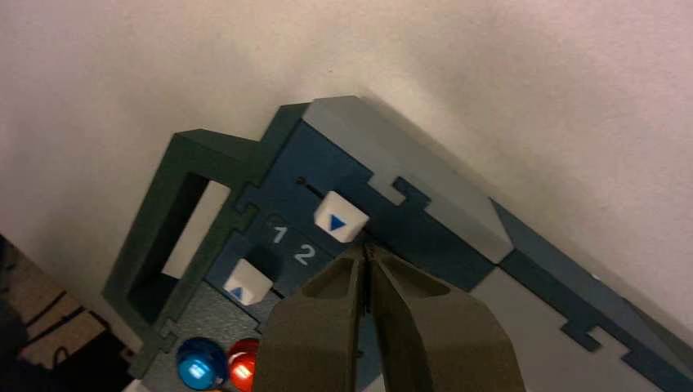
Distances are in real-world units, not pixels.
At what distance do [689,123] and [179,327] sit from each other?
0.30 metres

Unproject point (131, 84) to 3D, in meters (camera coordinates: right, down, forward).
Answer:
(-0.159, -0.082, 0.257)

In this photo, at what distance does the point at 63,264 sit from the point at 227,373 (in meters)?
0.24

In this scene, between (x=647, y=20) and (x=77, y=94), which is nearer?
(x=647, y=20)

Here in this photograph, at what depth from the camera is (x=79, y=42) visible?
0.26 metres

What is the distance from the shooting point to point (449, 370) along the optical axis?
6.9 centimetres

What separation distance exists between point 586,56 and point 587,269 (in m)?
0.13

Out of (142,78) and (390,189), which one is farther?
(142,78)

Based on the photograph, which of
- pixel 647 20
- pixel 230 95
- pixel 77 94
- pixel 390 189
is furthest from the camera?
pixel 77 94

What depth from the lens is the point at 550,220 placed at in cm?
21.4

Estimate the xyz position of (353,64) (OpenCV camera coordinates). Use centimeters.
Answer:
(0.5, -8.1, 21.7)

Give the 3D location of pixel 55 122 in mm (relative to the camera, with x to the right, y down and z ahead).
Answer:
(-238, -59, 283)

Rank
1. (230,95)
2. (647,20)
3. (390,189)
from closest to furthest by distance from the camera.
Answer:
1. (390,189)
2. (647,20)
3. (230,95)

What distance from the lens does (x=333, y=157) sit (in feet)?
0.47

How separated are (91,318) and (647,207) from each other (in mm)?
459

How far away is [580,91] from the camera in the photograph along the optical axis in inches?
7.57

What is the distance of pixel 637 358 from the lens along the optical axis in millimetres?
140

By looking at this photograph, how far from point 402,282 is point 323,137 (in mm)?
70

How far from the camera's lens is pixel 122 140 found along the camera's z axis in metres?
0.27

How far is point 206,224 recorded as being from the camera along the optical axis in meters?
0.27

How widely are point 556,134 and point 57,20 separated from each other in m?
0.35

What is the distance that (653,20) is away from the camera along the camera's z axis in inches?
6.95
